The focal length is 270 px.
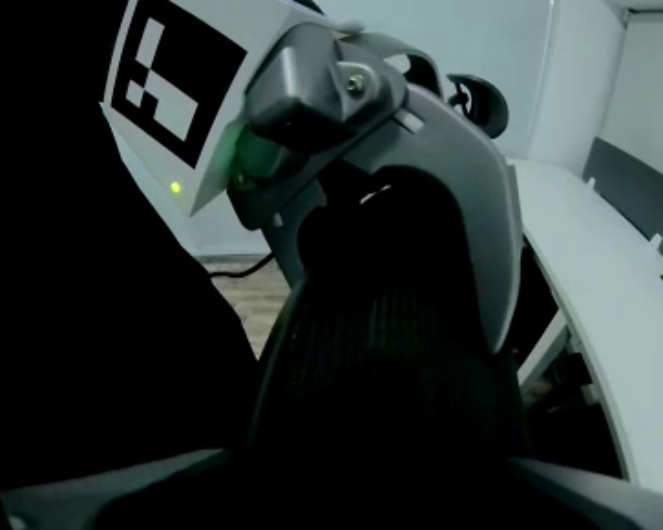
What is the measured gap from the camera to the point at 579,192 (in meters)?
1.013

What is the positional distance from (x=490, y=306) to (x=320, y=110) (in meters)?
0.090

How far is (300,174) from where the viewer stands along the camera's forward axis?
0.381 feet

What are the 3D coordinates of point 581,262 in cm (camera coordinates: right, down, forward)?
(71.7, -4.1, 61.7)

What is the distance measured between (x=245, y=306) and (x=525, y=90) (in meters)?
2.074

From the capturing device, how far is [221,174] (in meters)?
0.118

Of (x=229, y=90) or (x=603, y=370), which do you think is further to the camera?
(x=603, y=370)

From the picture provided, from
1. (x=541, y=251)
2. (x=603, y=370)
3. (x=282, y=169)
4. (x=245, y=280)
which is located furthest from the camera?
(x=245, y=280)

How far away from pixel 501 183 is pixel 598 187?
160.2cm

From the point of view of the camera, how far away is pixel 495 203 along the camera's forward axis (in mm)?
83

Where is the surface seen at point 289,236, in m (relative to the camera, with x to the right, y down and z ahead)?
(-0.021, -0.014, 0.139)

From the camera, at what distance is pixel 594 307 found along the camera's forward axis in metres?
0.481

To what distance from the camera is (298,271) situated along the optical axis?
142mm

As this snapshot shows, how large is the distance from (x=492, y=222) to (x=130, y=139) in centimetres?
15.0

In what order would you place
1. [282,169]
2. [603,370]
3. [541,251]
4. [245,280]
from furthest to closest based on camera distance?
[245,280] → [541,251] → [603,370] → [282,169]

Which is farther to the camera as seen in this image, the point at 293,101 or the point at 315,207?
the point at 315,207

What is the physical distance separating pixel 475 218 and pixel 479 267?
18 millimetres

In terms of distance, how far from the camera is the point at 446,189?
91mm

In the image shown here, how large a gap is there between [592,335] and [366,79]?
2.208 feet

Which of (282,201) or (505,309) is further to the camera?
(282,201)

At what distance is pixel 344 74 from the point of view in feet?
0.276

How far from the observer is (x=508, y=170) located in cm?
8.1

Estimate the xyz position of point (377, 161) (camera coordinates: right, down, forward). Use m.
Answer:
(0.016, -0.038, 0.099)
